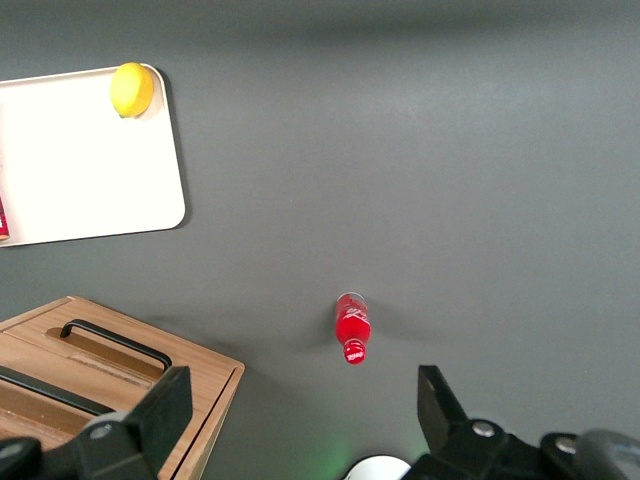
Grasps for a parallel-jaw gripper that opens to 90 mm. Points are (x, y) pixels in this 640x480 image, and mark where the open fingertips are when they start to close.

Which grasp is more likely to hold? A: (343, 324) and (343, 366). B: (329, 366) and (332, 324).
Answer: A

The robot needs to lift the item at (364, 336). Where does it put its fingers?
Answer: [[335, 344], [371, 339]]

